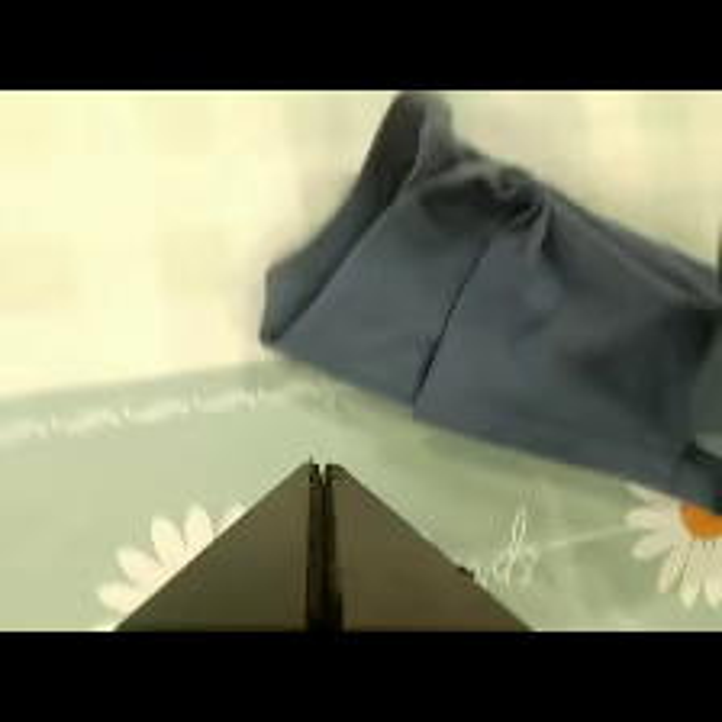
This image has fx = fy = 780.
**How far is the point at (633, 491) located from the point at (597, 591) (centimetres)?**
6.5

